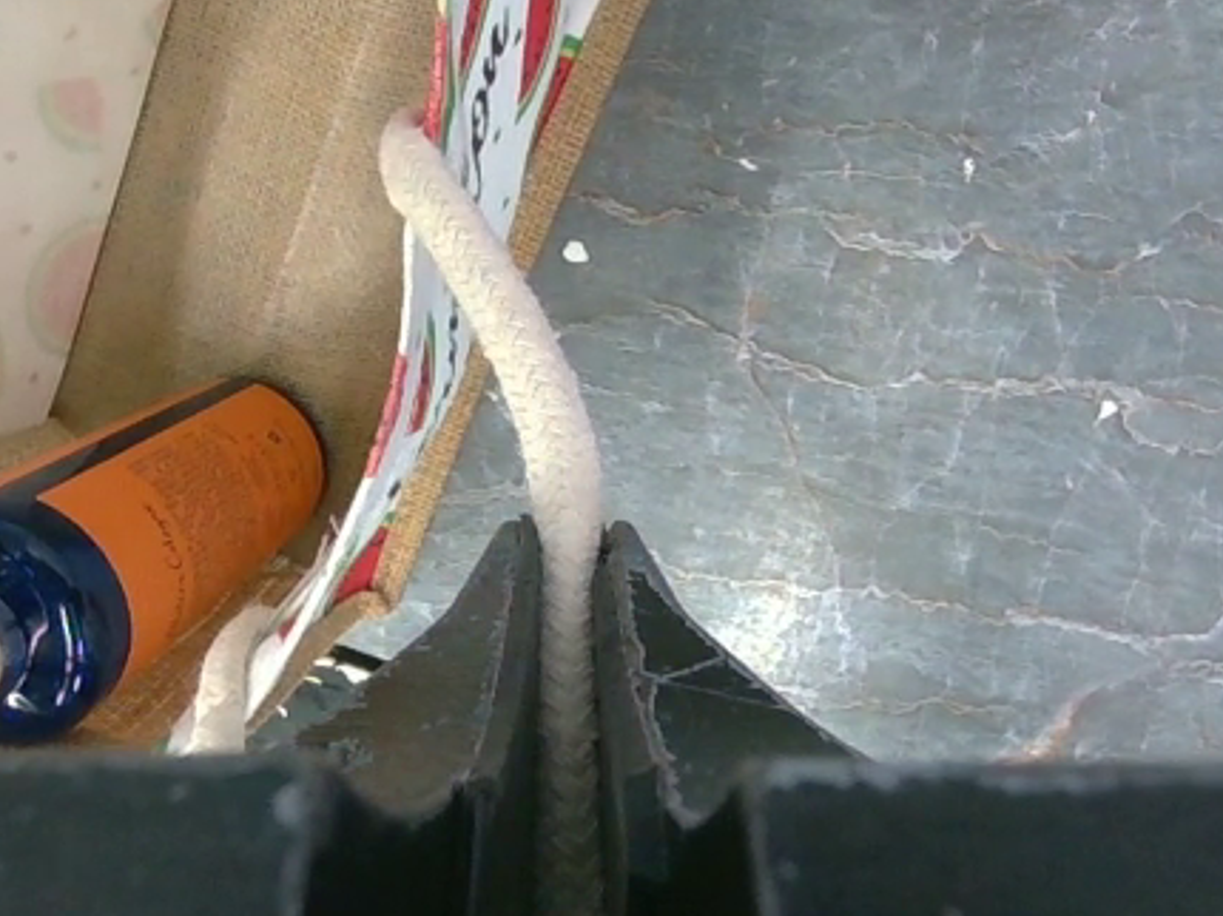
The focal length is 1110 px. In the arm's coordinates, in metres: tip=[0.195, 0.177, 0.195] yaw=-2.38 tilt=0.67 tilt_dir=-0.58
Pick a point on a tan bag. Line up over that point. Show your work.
Tan bag: at (251, 254)
Going straight down, the gripper lands at: (687, 348)
Error right in the image ≈ -0.131 m
Error up in the image ≈ 0.027 m
Image right, in the arm's axes = (cos(yaw), sin(yaw)) = (cos(-2.38), sin(-2.38)) = (-0.724, -0.690)
Image up, in the arm's axes = (-sin(yaw), cos(yaw)) = (0.690, -0.724)
Move = error right × image right + error up × image up = -0.131 × (-0.724, -0.690) + 0.027 × (0.690, -0.724) = (0.113, 0.071) m
Target = tip + move = (0.195, 0.177) + (0.113, 0.071) = (0.308, 0.248) m
Length of the move = √(0.113² + 0.071²) = 0.133 m
Lined up before the move (within 0.02 m)? 0.133 ≥ 0.02, so no
